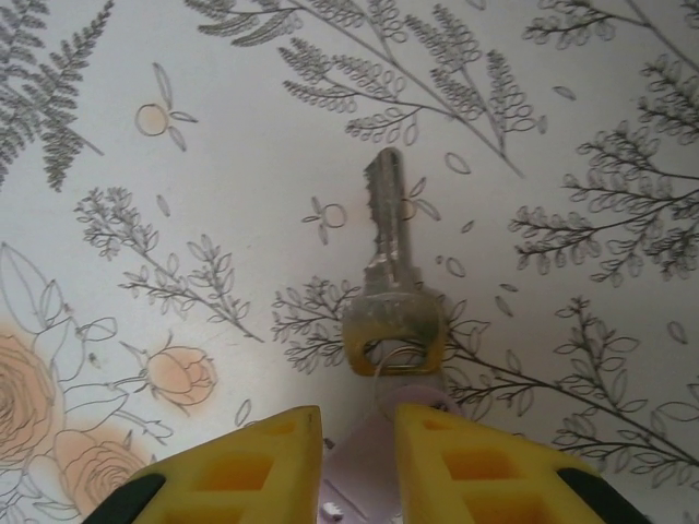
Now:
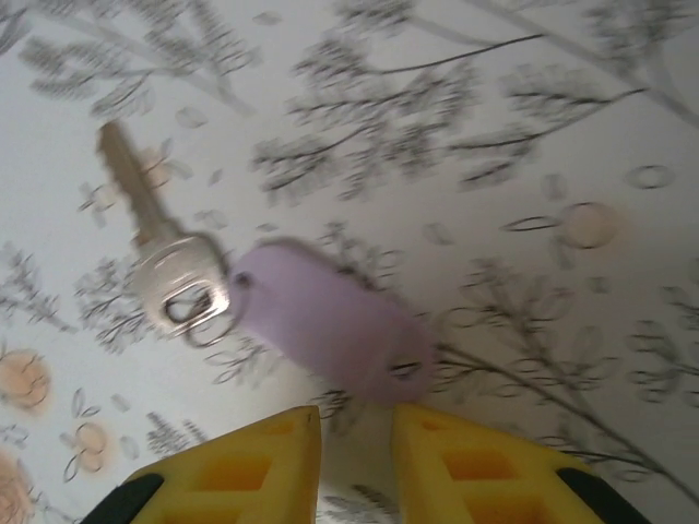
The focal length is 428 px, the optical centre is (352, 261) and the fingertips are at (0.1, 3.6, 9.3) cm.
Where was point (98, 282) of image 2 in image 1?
[302, 298]
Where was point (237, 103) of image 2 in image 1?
[509, 163]
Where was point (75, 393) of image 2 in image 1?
[243, 403]
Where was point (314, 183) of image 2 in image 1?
[569, 258]
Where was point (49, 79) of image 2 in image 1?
[305, 83]
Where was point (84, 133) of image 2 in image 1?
[330, 147]
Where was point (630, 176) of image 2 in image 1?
out of view
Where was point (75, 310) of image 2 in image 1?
[267, 320]
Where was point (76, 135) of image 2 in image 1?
[321, 147]
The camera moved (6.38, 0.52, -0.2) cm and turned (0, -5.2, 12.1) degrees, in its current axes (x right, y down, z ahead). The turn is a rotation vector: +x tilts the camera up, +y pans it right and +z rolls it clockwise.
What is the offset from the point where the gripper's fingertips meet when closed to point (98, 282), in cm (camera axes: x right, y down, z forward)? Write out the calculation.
In image 1: (302, 298)
Lens distortion: small
With the camera's turn undone = (302, 298) rotated by (0, 5.2, -12.1) degrees = (350, 303)
Shift in x = 350 − 98 = 252 px
Pixels from centre = 350 − 352 = -2 px
Depth = (focal length × move right − pixels from centre × move ahead) ÷ shift = (428 × 6.38 − (-2) × (-0.2)) ÷ 252 = (2730.64 − 0.4) ÷ 252 = 2730.24 ÷ 252 = 10.8 cm
Right of the camera = (x − centre x) × depth ÷ focal length = (98 − 352) × 10.8 ÷ 428 = -6.4 cm
Down from the camera = (y − centre y) × depth ÷ focal length = (282 − 261) × 10.8 ÷ 428 = 0.5 cm
Offset = (right, down, depth) − fingertips = (-6.4, 0.5, 10.8) − (0.1, 3.6, 9.3) = (-6.5, -3.1, 1.5) cm
Is that point where the fingertips would close? no
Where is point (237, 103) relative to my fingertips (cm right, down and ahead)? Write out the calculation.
In image 1: (509, 163)
Lens distortion: small
With the camera's turn undone = (509, 163) rotated by (0, 5.2, -12.1) degrees = (529, 123)
Shift in x = 529 − 237 = 292 px
Pixels from centre = 529 − 352 = 177 px
Depth = (focal length × move right − pixels from centre × move ahead) ÷ shift = (428 × 6.38 − 177 × (-0.2)) ÷ 292 = (2730.64 − (-35.4)) ÷ 292 = 2766.04 ÷ 292 = 9.5 cm
Right of the camera = (x − centre x) × depth ÷ focal length = (237 − 352) × 9.5 ÷ 428 = -2.6 cm
Down from the camera = (y − centre y) × depth ÷ focal length = (103 − 261) × 9.5 ÷ 428 = -3.5 cm
Offset = (right, down, depth) − fingertips = (-2.6, -3.5, 9.5) − (0.1, 3.6, 9.3) = (-2.7, -7.1, 0.2) cm
Is that point where the fingertips would close? no
